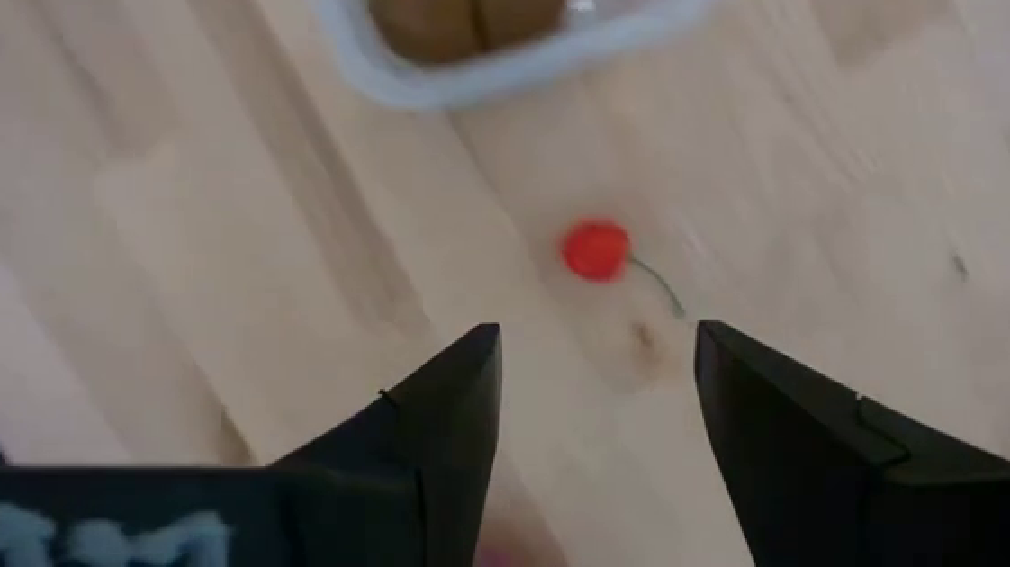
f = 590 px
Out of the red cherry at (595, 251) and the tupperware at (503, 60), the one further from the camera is the red cherry.
